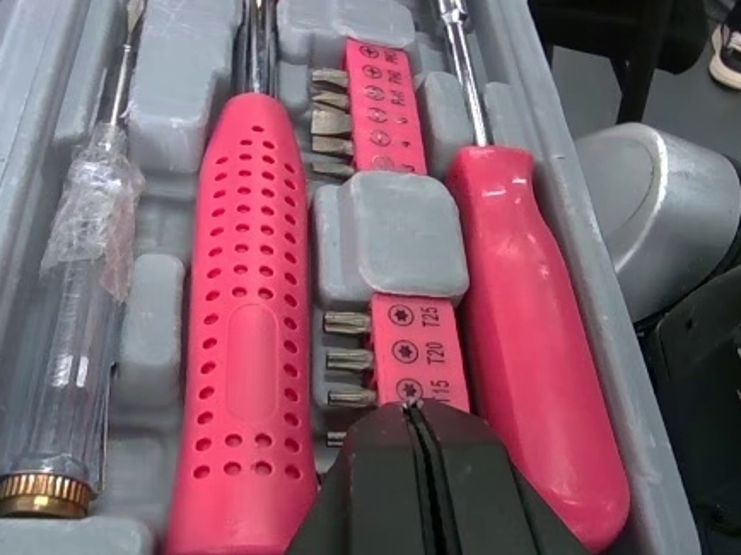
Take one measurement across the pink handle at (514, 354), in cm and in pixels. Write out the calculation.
Actual size ~ 2.1 cm
Endpoints: (470, 367), (584, 335)
Apparent size = sqrt((584 - 470)**2 + (367 - 335)**2) = 118 px
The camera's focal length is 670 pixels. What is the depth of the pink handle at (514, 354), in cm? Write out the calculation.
Distance from the camera = focal length * actual size / apparent size = 670 * 2.1 / 118 = 11.9 cm
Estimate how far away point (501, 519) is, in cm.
6.5
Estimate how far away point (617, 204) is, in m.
0.277
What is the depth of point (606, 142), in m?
0.290
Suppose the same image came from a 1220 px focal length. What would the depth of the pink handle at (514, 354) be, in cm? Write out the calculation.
Distance from the camera = focal length * actual size / apparent size = 1220 * 2.1 / 118 = 21.7 cm
